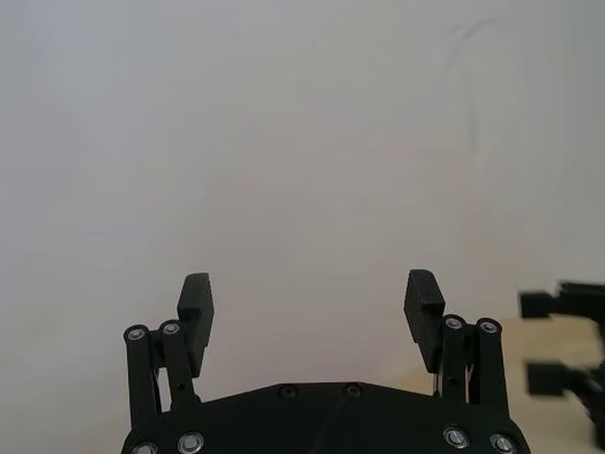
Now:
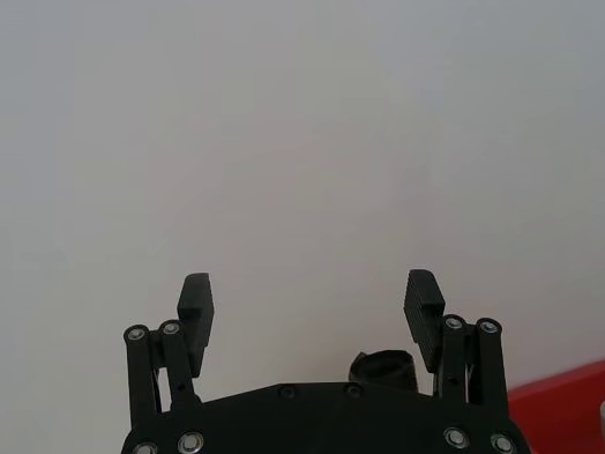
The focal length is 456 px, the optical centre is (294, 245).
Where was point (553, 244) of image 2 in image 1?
[292, 318]
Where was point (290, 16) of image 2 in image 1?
out of view
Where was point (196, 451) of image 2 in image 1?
on the gripper
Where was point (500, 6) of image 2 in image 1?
[225, 88]
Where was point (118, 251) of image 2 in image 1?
out of view
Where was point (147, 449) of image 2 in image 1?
on the gripper
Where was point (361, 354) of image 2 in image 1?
out of view
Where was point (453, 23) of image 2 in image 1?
[177, 99]
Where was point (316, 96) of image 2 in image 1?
[11, 163]
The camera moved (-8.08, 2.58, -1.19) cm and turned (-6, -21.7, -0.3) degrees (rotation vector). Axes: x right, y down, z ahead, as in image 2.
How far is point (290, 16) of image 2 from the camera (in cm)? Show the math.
Match in image 1: out of view, so can't triangulate
Estimated depth ≈ 32.9 cm
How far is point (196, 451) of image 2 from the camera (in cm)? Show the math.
Match in image 1: it moves with the camera, so can't triangulate
Estimated depth ≈ 10.5 cm
